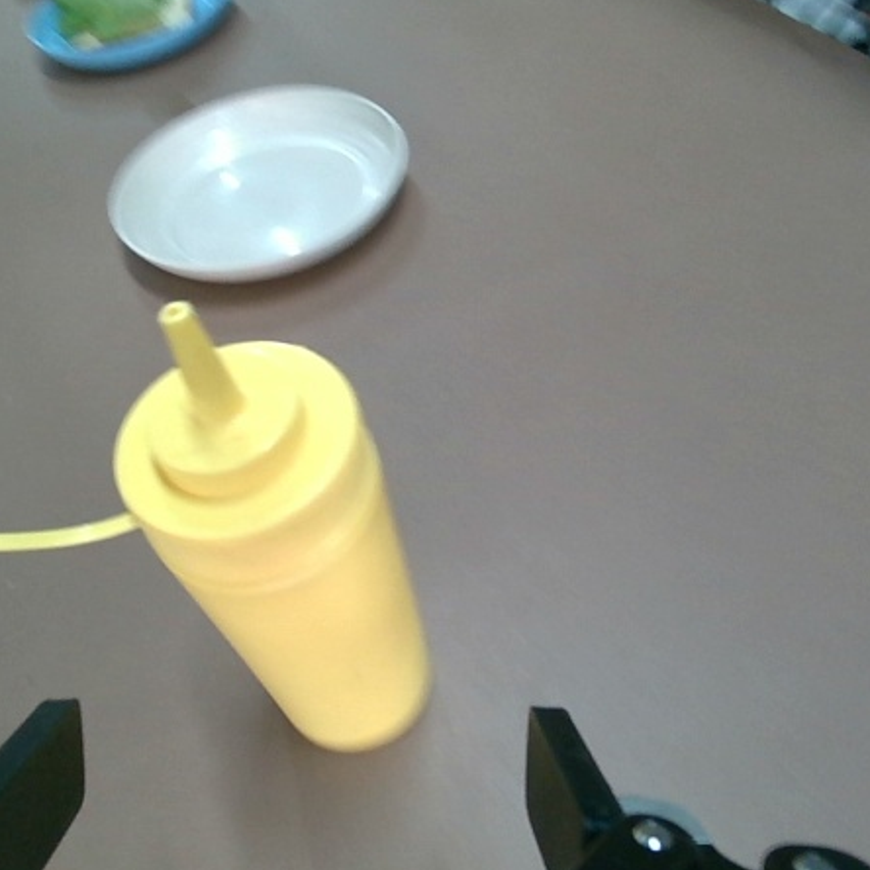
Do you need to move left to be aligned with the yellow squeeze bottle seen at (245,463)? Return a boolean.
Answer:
True
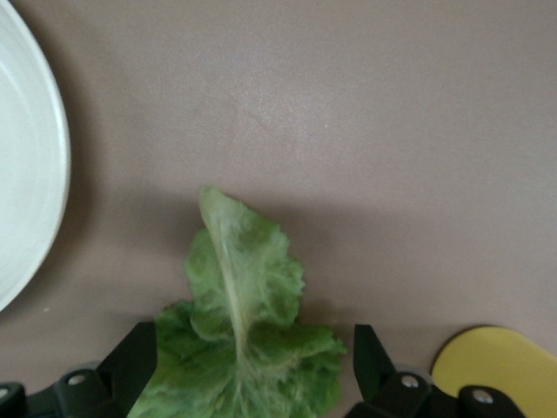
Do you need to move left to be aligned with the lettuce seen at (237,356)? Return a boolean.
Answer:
True
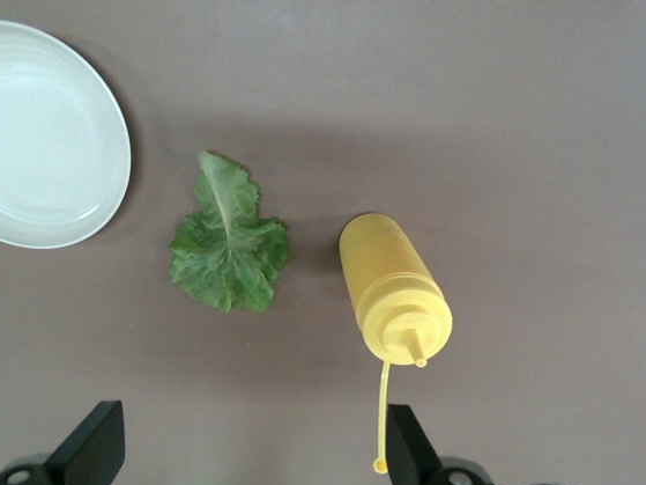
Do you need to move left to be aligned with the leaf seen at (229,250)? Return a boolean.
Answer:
True
